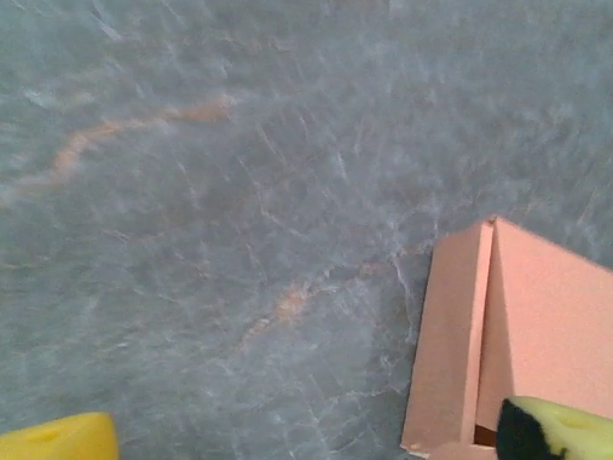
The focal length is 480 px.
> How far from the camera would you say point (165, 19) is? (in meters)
The depth is 0.237 m.
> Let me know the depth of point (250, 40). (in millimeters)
Looks like 253 mm.
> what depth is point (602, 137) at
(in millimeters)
Roughly 344 mm.
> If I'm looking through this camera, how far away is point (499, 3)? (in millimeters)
I'd say 351 mm.
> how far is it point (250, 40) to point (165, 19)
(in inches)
Roughly 1.7 in.
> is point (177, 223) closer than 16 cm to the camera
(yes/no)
no
